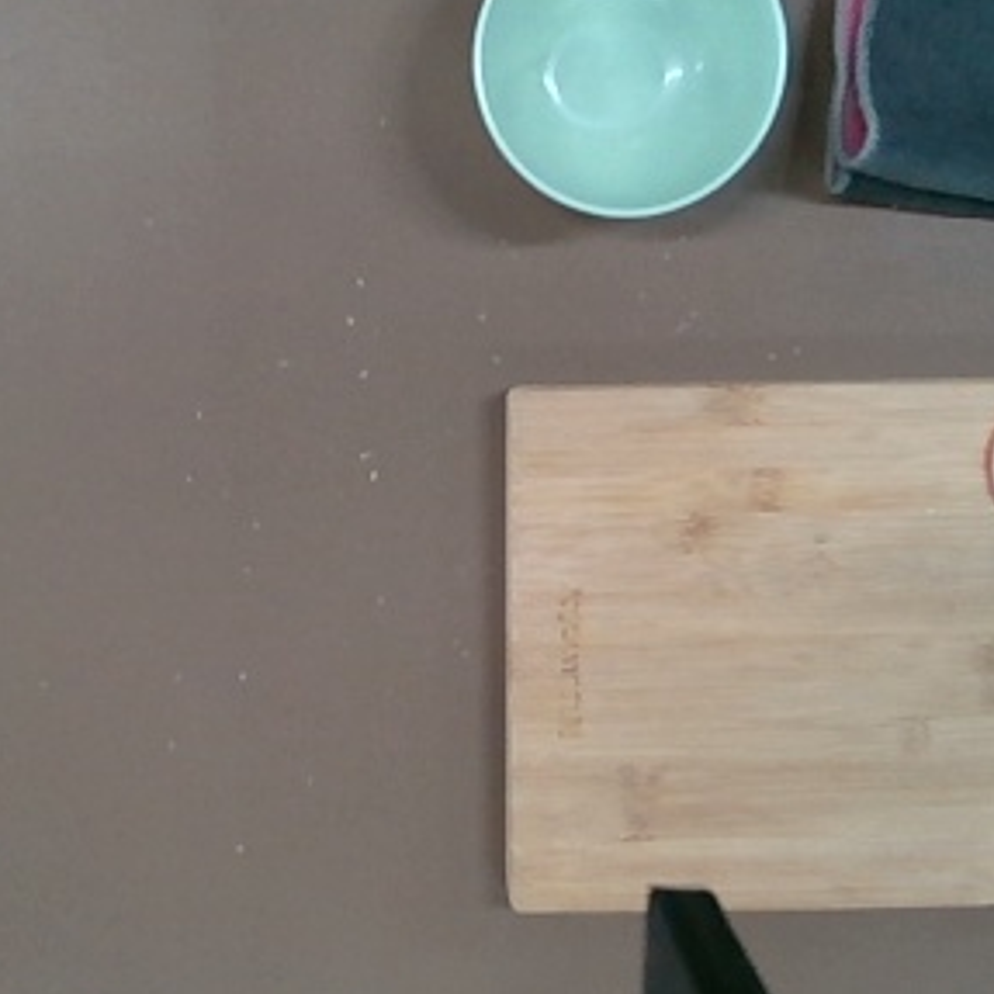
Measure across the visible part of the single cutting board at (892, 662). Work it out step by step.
Actual span ≈ 23.7 cm
Endpoints: (889, 381), (896, 904)
Apparent span = sqrt((896 - 889)^2 + (904 - 381)^2) = 523 px
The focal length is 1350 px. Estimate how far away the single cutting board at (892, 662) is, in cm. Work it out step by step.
Distance = focal length * actual span / apparent span = 1350 * 23.7 / 523 = 61.2 cm
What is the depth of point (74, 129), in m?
0.57
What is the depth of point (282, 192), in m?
0.57
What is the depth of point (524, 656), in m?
0.59
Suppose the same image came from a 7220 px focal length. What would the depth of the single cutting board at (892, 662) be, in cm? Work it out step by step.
Distance = focal length * actual span / apparent span = 7220 * 23.7 / 523 = 327.2 cm
